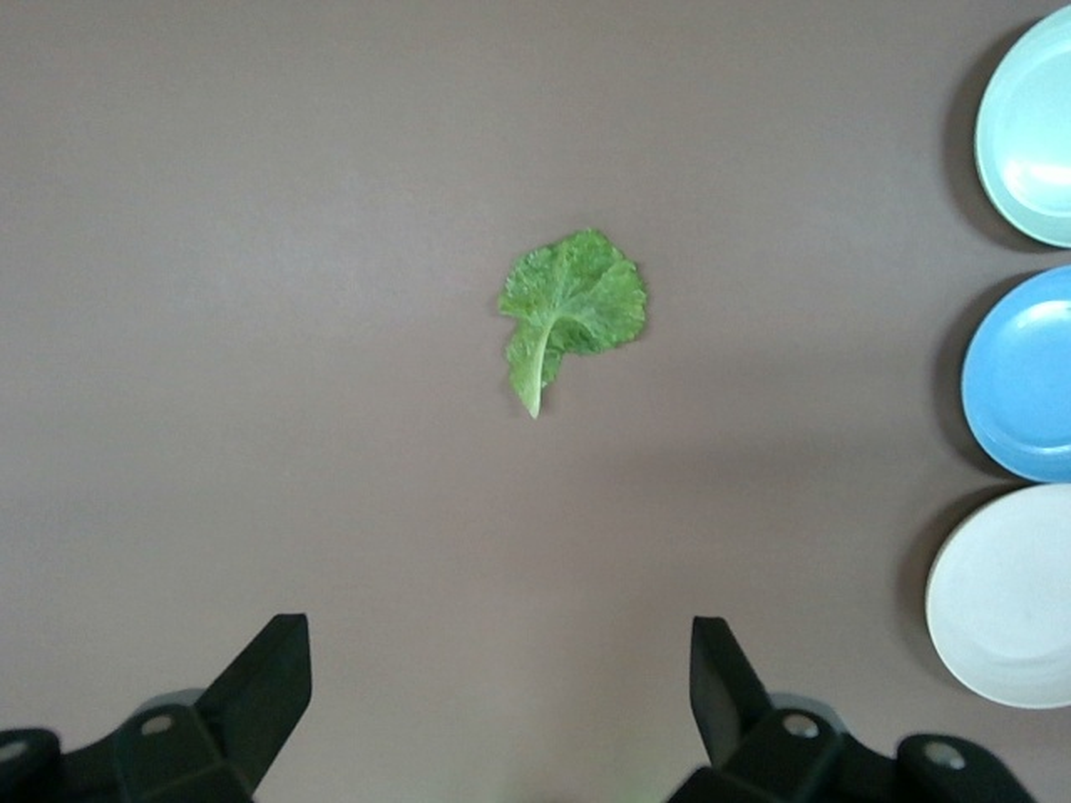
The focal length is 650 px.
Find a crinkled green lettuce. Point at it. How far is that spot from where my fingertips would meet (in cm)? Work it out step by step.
Where the fingertips would meet: at (500, 654), depth ≈ 16.4 cm
Crinkled green lettuce: at (574, 293), depth ≈ 58.6 cm
Forward = object depth − fingertip depth = 58.6 − 16.4 = 42.2 cm
Right of the fingertips ≈ 4.1 cm
Down from the fingertips ≈ -16.6 cm
Straight-line distance = √(forward² + right² + down²) = √(42.2² + 4.1² + (-16.6)²) = 45.5 cm
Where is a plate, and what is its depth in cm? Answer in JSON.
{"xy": [998, 593], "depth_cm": 62.6}
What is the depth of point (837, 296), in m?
0.595
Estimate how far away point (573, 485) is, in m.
0.630
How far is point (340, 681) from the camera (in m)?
0.672
